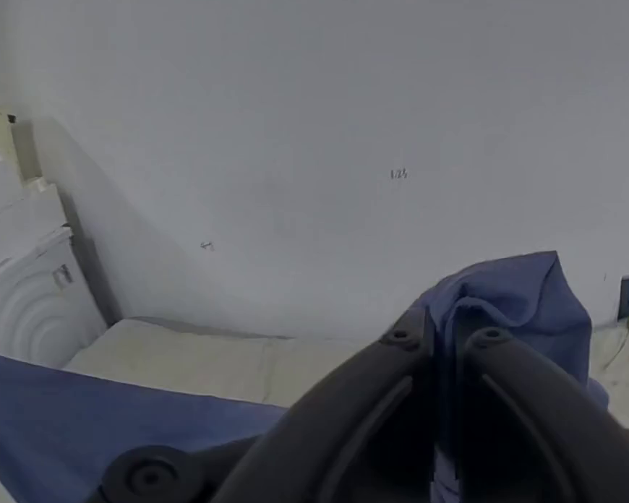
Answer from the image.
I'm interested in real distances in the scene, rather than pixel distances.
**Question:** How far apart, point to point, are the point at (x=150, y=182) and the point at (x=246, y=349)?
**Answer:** 59 cm.

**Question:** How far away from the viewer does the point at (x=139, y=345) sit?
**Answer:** 132 cm.

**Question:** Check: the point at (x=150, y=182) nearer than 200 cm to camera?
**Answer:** Yes.

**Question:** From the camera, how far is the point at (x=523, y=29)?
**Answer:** 69 cm.

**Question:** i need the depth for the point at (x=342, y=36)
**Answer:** 85 cm.

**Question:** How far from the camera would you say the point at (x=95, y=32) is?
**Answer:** 114 cm.

